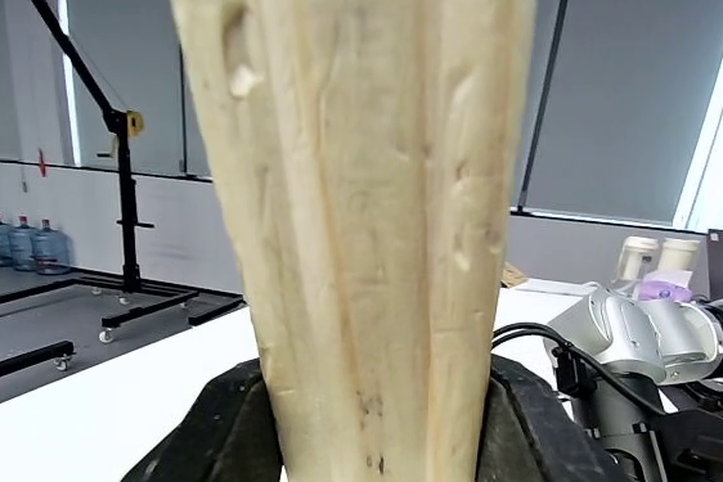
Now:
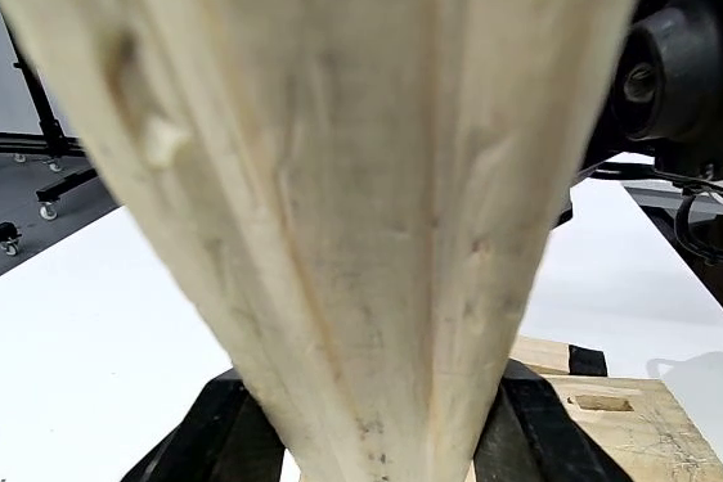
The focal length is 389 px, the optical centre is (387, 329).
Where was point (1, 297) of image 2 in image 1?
[69, 393]
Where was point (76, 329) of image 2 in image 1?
[123, 426]
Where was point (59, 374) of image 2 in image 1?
[100, 461]
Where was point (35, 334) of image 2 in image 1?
[88, 426]
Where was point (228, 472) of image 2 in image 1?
on the gripper
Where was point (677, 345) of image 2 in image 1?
out of view
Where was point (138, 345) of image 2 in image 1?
hidden
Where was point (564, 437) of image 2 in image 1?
on the gripper
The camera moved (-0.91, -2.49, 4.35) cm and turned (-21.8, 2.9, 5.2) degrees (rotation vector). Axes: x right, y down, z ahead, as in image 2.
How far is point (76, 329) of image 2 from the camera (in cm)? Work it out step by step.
Match in image 1: (123, 426)
Lens distortion: small
Without the rotation = (123, 426) rotated by (21.8, -2.9, -5.2) degrees = (106, 301)
Shift in x = 106 - 76 = 30 px
Pixels from centre = 106 - 387 = -281 px
Depth = (focal length * move right - pixels from centre * move ahead) / shift = (389 * (-0.91) - (-281) * 4.35) / 30 = (-353.99 - (-1222.35)) / 30 = 868.36 / 30 = 28.9 cm
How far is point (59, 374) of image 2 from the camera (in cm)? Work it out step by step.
Match in image 1: (100, 461)
Lens distortion: small
Without the rotation = (100, 461) rotated by (21.8, -2.9, -5.2) degrees = (95, 336)
Shift in y = 336 - 374 = -38 px
Pixels from centre = 336 - 329 = 7 px
Depth = (focal length * move down - pixels from centre * move ahead) / shift = (389 * (-2.49) - 7 * 4.35) / (-38) = (-968.61 - 30.45) / (-38) = -999.06 / (-38) = 26.3 cm
